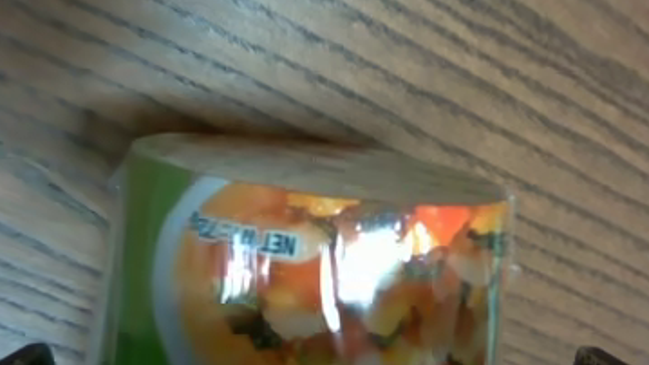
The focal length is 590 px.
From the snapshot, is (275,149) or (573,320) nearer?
(275,149)

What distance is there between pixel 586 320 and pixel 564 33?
101mm

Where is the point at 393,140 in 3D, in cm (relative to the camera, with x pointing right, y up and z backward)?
(1.8, 1.1, -15.5)

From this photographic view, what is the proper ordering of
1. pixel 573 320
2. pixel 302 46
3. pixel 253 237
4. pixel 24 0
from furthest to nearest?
pixel 573 320
pixel 302 46
pixel 24 0
pixel 253 237

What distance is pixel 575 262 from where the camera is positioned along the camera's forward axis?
0.194m

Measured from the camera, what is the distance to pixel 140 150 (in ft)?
0.377

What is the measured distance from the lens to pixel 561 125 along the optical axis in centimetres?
17.4

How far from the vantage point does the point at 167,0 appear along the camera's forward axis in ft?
0.409

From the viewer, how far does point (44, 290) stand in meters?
0.135

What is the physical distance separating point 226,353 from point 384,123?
0.266ft

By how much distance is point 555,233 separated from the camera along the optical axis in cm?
18.7

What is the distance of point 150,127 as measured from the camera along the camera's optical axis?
5.18 inches

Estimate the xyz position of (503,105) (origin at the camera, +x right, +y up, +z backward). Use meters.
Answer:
(0.050, 0.022, -0.164)

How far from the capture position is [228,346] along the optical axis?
0.296 ft

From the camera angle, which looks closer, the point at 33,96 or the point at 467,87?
the point at 33,96

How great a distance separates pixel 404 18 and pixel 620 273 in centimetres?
12.3

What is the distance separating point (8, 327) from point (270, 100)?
0.081 metres
